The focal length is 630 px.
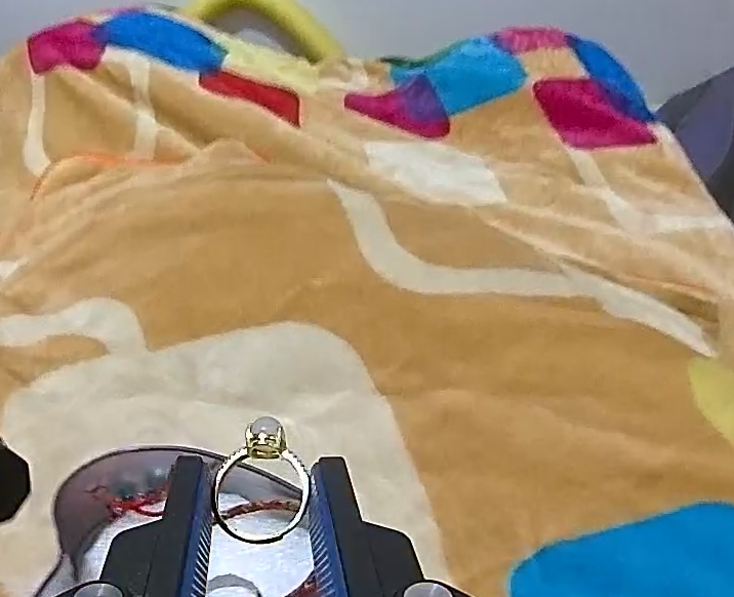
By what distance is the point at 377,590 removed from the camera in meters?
0.08

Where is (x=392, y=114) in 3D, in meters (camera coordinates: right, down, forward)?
(0.032, -0.203, 0.685)

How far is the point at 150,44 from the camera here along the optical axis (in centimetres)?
61.7

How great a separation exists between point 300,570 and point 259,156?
389 mm

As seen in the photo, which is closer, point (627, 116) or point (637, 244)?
point (637, 244)

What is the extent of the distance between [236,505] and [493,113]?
0.54 m

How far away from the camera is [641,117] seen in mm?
589

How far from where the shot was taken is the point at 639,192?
0.53m

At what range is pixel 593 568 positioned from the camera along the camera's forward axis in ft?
0.61

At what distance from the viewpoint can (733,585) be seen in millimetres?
172

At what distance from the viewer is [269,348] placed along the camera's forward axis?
0.27m

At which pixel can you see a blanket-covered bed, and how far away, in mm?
(475, 281), 302 mm

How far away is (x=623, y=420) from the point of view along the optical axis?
0.23 meters

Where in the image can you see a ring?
(260, 495)

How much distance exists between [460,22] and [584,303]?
3.905 feet

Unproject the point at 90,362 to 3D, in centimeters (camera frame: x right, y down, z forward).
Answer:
(-12.8, 3.0, 27.5)

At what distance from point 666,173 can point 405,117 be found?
28.5cm

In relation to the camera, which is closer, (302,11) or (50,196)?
(50,196)

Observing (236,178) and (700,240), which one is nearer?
(236,178)
